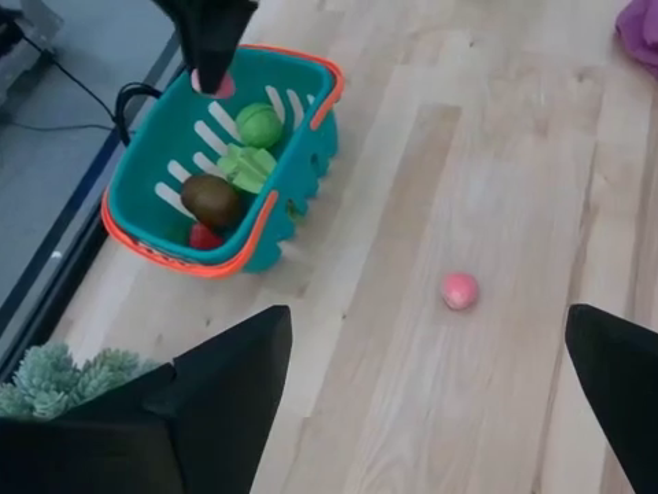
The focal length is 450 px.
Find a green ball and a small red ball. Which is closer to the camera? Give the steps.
Green ball: pixel (259, 125), depth ≈ 47.3 cm
Small red ball: pixel (458, 286), depth ≈ 38.3 cm
Comparison: 38.3 < 47.3
Answer: small red ball
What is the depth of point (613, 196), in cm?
41.6
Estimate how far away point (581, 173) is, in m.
0.430
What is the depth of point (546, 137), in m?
0.453
